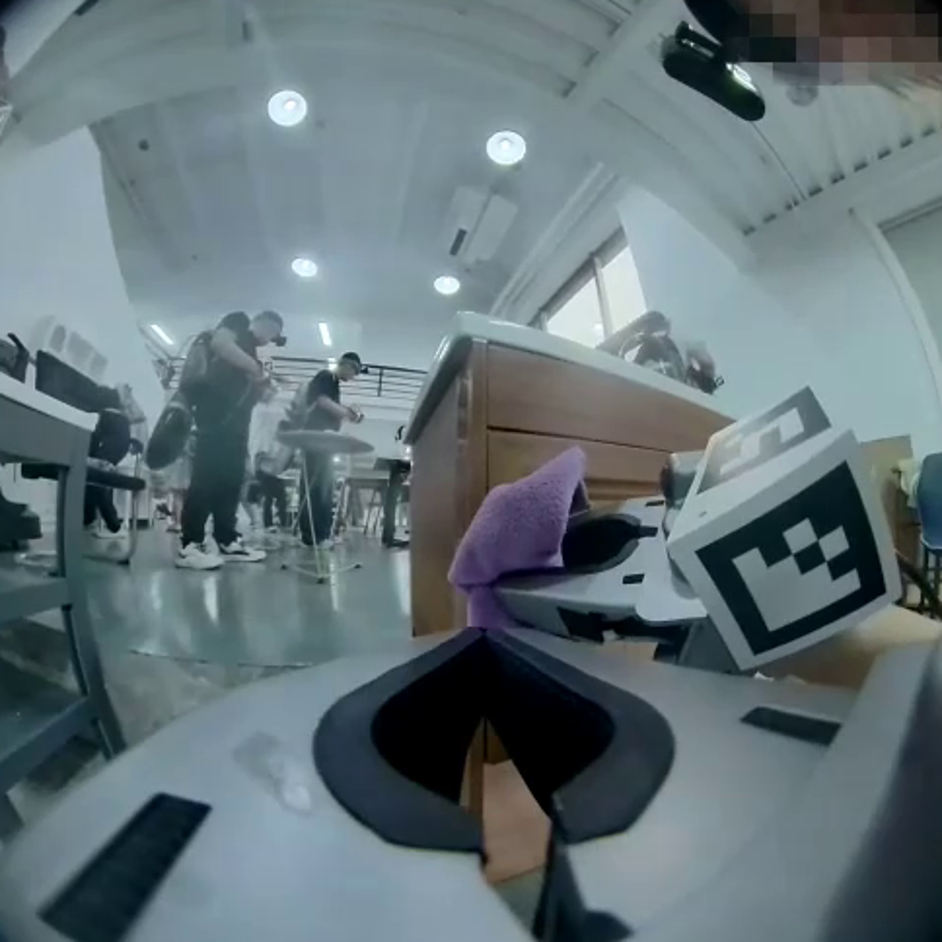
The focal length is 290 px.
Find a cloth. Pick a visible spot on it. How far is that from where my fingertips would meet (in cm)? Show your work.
Where the fingertips would meet: pixel (493, 620), depth ≈ 11.0 cm
Cloth: pixel (516, 530), depth ≈ 16.1 cm
Forward = object depth − fingertip depth = 16.1 − 11.0 = 5.1 cm
Right of the fingertips ≈ 1.6 cm
Down from the fingertips ≈ -2.8 cm
Total distance = √(forward² + right² + down²) = √(5.1² + 1.6² + (-2.8)²) = 6.0 cm
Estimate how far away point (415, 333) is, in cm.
556.4
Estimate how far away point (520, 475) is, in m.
0.229
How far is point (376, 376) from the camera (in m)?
5.537
